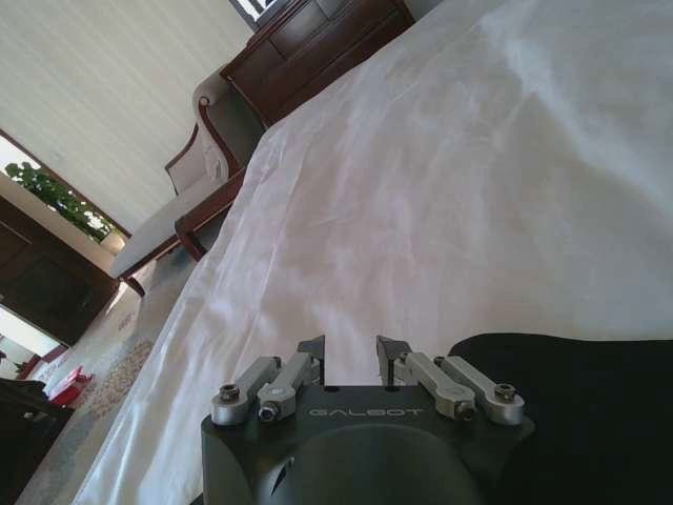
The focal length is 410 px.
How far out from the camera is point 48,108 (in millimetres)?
3369

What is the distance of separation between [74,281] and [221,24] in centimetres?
305.2

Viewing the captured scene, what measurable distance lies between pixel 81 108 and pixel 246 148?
159.9cm

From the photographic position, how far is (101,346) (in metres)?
3.366

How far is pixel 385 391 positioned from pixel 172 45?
11.394 ft

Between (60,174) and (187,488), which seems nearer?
(187,488)

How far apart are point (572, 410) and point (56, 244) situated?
506.6cm

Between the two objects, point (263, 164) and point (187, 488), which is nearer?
point (187, 488)

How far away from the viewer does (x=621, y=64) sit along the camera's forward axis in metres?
0.371

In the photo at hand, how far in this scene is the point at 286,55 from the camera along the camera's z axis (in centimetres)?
254.2

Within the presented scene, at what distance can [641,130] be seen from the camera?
0.311 m

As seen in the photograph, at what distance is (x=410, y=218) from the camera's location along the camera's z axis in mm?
436

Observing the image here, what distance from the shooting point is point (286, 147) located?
3.304ft

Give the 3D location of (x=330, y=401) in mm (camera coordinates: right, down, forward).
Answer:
(0, 46, 131)

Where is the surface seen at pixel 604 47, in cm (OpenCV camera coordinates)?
(26.9, -20.6, 40.4)

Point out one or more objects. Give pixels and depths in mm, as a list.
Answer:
- black cloth (589, 421): 203 mm

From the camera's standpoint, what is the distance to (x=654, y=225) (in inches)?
10.16
